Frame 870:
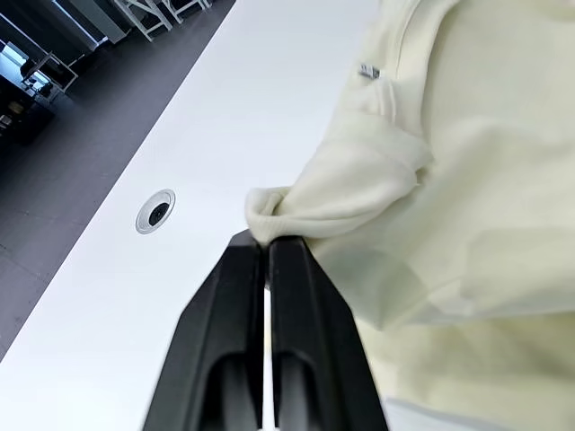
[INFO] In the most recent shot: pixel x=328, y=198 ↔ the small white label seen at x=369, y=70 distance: 13cm
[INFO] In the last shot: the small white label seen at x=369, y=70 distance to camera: 17cm
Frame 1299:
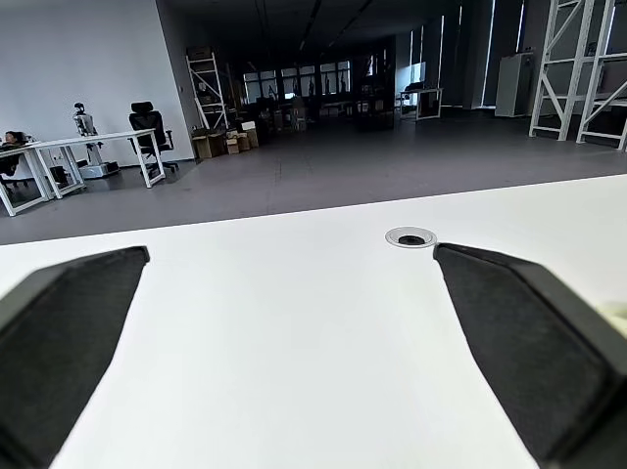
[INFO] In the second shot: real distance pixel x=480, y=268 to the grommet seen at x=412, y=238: 36cm
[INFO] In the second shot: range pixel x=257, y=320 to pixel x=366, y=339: 11cm
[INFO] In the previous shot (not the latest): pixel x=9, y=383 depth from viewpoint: 32cm
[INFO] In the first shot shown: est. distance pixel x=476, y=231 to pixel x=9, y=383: 51cm
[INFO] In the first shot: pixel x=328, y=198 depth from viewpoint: 9cm
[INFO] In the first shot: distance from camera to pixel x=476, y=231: 13cm
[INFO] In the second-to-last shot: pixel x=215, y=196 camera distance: 31cm
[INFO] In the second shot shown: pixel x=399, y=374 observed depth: 21cm
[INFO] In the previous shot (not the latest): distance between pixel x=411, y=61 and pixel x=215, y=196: 22cm
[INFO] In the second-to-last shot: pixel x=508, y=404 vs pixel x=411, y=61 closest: Pixel x=508, y=404
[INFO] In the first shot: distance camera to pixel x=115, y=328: 27cm
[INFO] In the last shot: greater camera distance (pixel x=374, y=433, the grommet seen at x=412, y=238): The grommet seen at x=412, y=238
